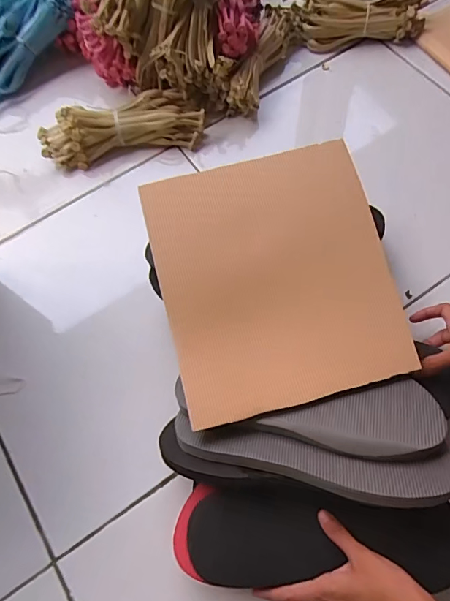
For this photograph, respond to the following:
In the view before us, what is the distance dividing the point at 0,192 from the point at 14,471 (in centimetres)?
38.8

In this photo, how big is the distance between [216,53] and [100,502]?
599mm

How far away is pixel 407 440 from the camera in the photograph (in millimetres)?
383

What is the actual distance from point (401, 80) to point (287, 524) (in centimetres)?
65.6

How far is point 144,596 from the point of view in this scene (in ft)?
1.42

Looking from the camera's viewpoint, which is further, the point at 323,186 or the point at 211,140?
the point at 211,140

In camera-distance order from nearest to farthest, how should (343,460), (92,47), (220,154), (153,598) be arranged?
(343,460) < (153,598) < (92,47) < (220,154)

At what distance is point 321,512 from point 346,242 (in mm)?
273

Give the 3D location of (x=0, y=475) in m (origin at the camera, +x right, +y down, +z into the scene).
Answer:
(-0.252, 0.196, 0.480)

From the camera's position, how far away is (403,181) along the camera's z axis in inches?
27.02

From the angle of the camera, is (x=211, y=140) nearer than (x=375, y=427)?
No

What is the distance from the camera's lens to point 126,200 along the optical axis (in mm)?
630

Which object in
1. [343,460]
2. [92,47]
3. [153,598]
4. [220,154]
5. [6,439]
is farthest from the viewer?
[220,154]

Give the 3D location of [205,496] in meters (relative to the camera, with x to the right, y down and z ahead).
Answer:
(-0.019, 0.195, 0.425)

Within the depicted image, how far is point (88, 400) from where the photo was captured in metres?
0.52

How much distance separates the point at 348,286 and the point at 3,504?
0.44 metres

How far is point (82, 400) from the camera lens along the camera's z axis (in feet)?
1.71

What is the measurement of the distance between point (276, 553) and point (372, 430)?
14.7 cm

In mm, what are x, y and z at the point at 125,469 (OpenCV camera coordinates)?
(-116, 195, 496)

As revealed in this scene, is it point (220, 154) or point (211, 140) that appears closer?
point (211, 140)

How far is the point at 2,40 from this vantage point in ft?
2.15

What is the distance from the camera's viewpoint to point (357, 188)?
0.47 m

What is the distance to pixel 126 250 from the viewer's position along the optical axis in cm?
62.8
